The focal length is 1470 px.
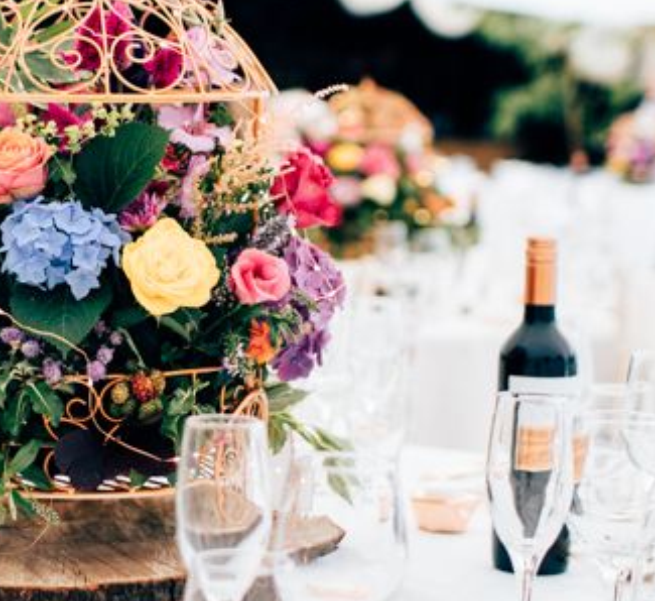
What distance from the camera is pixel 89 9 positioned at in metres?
1.61

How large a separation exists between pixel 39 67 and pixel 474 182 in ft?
22.9

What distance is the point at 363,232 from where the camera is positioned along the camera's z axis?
179 inches

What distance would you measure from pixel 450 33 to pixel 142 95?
11597 mm

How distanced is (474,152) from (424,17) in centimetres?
149

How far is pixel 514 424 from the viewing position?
1.35 m

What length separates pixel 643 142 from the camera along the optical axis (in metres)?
9.55

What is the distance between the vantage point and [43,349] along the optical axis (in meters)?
1.48

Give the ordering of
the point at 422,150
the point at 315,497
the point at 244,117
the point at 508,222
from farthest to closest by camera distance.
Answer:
the point at 508,222, the point at 422,150, the point at 244,117, the point at 315,497

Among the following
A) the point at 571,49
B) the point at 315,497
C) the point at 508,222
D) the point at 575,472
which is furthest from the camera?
the point at 571,49

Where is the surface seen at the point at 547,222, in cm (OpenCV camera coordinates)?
(95, -34, 648)

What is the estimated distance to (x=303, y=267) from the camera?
64.2 inches

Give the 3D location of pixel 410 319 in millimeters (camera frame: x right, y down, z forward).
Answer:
(179, 41, 3257)

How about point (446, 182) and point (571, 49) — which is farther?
point (571, 49)

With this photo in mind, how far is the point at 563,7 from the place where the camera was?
10.5 m

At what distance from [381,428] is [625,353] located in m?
2.79

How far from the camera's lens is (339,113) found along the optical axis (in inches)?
191

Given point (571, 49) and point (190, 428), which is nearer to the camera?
point (190, 428)

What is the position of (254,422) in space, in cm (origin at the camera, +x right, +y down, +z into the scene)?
(-6, 9, 113)

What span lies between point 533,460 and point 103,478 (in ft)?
1.52

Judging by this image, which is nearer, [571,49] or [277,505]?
[277,505]

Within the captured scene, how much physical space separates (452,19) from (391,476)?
34.9ft

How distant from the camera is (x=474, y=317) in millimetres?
4335
